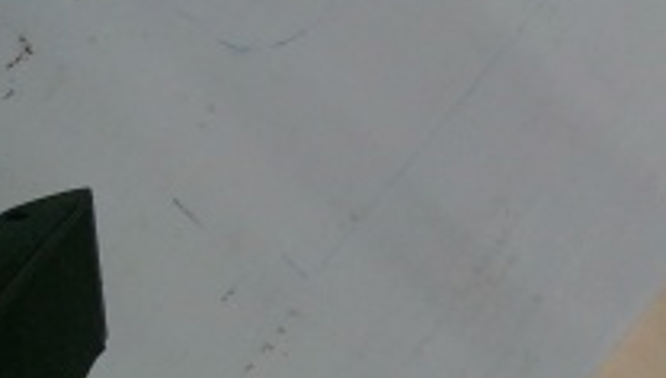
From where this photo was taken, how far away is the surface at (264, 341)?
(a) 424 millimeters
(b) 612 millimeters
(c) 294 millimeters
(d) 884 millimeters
(c)
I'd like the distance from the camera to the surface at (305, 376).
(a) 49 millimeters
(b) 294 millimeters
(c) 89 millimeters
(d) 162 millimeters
(b)
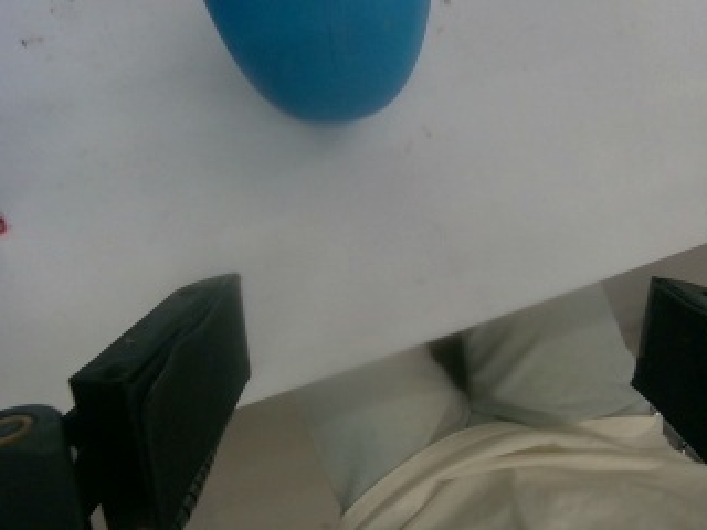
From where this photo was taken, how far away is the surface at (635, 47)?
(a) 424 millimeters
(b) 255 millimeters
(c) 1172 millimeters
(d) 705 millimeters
(b)
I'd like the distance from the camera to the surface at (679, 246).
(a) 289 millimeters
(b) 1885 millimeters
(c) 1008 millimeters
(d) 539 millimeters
(a)
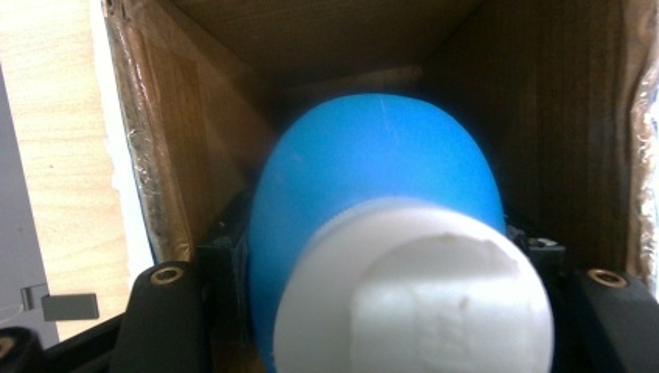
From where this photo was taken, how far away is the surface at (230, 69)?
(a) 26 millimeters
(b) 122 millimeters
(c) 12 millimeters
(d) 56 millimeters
(b)
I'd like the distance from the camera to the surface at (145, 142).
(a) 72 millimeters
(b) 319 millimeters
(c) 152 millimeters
(a)
